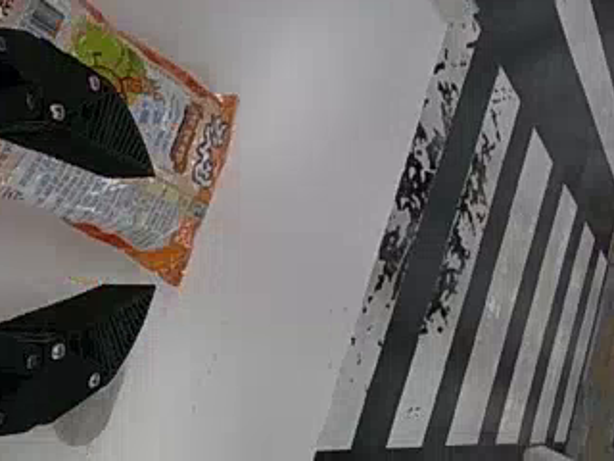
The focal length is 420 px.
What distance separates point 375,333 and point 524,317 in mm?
2063

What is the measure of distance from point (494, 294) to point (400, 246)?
1.266 meters

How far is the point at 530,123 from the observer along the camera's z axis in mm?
2985

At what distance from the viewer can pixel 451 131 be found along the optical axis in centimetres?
223.0

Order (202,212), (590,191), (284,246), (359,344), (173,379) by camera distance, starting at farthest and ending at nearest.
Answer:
(590,191)
(359,344)
(284,246)
(173,379)
(202,212)

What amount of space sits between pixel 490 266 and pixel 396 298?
3.537 ft

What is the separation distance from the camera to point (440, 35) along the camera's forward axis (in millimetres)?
636

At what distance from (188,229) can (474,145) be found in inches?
94.18

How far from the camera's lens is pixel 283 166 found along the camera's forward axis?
452 mm

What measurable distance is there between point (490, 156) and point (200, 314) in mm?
2561

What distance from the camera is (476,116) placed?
7.881 ft

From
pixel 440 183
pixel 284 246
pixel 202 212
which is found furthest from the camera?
pixel 440 183

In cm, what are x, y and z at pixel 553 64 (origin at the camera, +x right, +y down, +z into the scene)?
(181.6, -123.0, 315.4)

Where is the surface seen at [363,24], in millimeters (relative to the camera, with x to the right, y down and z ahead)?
(69, -255, 515)

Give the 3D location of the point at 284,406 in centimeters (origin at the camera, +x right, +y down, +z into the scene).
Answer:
(-2.8, 21.3, 50.3)

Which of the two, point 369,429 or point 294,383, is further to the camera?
point 369,429

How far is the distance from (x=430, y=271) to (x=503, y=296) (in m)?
1.111

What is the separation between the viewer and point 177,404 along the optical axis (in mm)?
397

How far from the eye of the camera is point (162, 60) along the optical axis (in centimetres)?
30.2

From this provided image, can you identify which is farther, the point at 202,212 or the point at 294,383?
the point at 294,383

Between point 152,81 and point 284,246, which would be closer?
point 152,81

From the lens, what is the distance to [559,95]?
330.5 cm

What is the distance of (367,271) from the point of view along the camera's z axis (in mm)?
584
